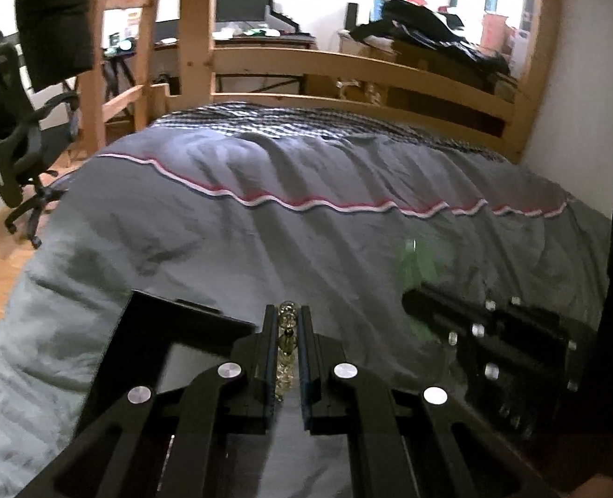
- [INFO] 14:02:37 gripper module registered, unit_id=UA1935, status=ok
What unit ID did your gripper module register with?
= UA1935
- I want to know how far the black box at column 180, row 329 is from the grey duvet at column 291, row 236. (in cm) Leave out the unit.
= 17.3
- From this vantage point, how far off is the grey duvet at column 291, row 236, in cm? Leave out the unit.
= 35.2
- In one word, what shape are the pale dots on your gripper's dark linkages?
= Round
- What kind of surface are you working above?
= I am working above a bed with grey fabric spread over it.
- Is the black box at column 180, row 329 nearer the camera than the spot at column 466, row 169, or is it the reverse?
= black box at column 180, row 329
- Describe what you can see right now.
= My dark gripper is over a bed covered in grey fabric, with a black open container at the left and a wooden bed frame, an office chair and a cluttered desk area behind.
